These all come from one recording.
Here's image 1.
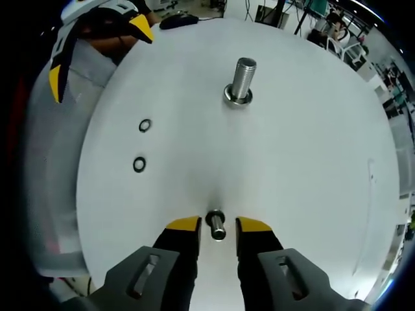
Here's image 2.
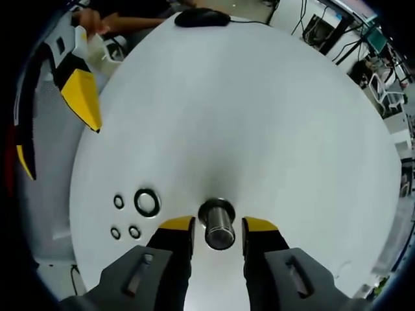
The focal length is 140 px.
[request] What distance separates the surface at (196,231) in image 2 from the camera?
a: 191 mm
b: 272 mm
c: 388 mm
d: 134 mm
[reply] d
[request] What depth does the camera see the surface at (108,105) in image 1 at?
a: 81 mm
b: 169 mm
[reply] b
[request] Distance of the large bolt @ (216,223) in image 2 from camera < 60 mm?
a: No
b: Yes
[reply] a
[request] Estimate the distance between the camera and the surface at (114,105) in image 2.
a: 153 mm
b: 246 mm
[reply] a
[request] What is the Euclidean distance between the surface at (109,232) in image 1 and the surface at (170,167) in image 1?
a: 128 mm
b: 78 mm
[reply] a
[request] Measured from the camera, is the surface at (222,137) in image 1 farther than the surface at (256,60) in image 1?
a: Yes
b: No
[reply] b
